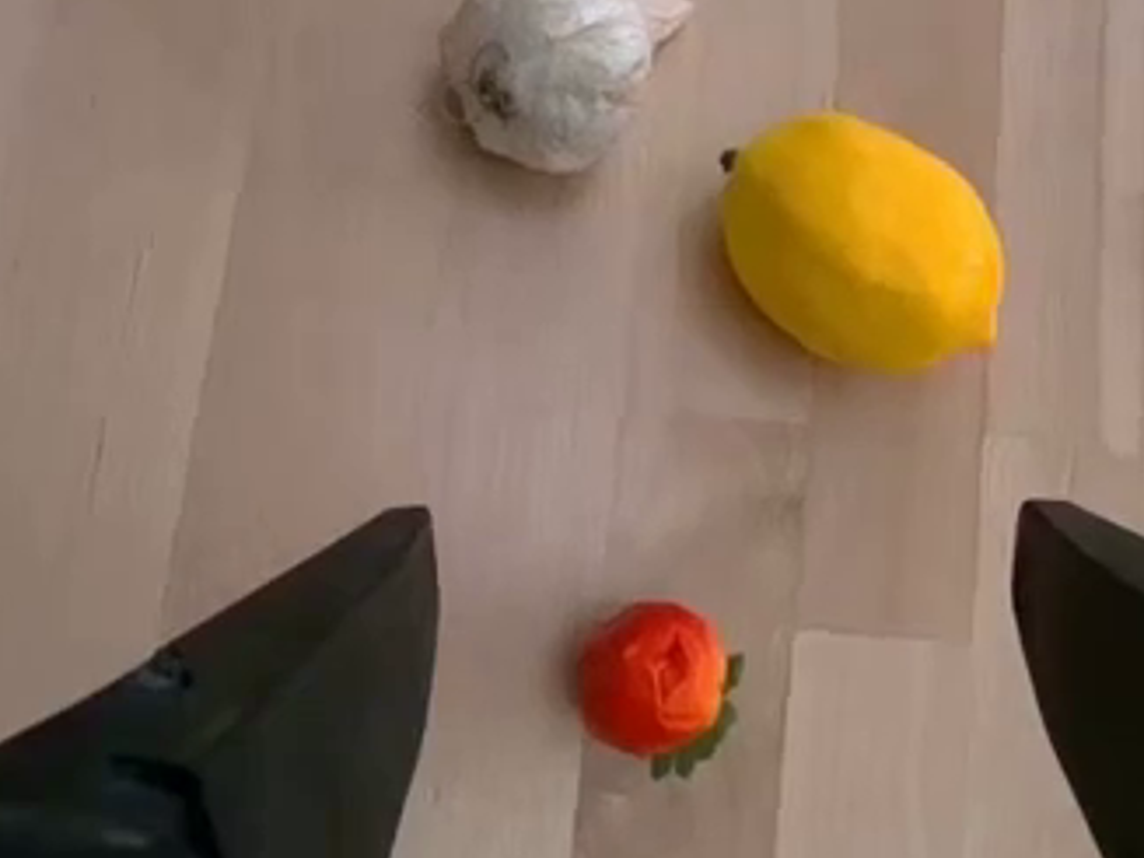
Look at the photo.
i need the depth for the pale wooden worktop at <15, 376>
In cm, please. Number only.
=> 23.7
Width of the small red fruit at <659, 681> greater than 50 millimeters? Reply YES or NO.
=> NO
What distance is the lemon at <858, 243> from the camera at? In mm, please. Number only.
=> 241
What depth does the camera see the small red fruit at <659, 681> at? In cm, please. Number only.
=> 22.8
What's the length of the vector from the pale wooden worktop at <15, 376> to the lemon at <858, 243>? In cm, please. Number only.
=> 18.0
